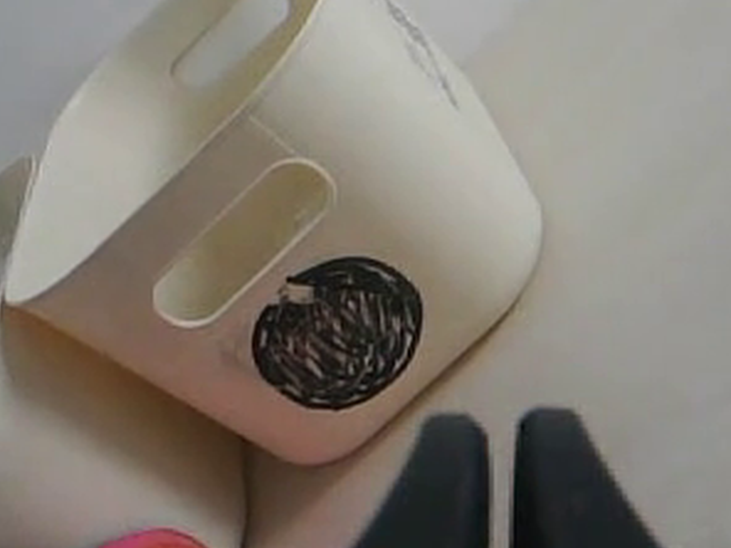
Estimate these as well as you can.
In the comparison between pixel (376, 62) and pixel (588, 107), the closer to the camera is pixel (376, 62).
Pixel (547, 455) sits four inches from the camera.
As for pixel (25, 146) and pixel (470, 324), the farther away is pixel (25, 146).
